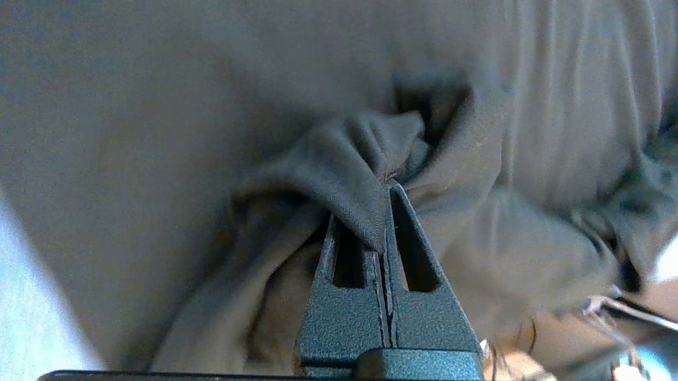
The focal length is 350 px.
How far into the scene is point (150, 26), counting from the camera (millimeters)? That's 112 mm.
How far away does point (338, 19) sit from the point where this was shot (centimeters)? Approximately 13.8 cm.
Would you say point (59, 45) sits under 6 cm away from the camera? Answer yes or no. no
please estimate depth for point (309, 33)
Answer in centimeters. I'd estimate 13.5 cm.
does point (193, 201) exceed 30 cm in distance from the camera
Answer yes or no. no
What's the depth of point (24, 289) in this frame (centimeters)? Its depth is about 12.7 cm.
